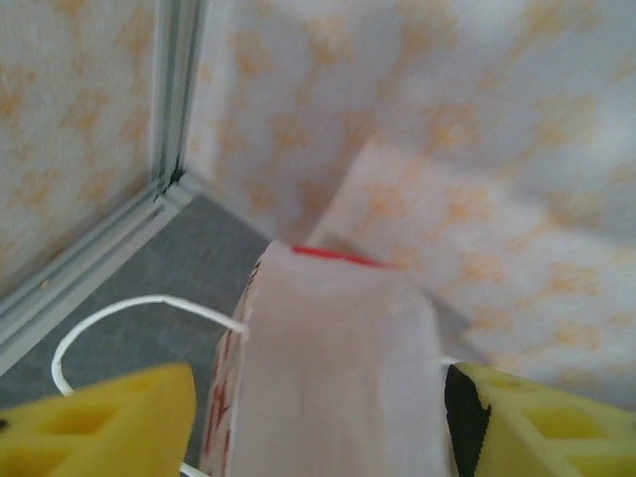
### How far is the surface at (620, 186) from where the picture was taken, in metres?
About 0.339 m from the camera.

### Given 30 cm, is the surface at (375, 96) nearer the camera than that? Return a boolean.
false

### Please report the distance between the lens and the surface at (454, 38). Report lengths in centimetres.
Estimated at 32.3 cm.

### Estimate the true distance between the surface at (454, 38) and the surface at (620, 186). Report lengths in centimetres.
About 19.5 cm.

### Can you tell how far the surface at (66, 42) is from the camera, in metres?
0.319 m, roughly.

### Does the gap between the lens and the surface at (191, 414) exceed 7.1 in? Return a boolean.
false

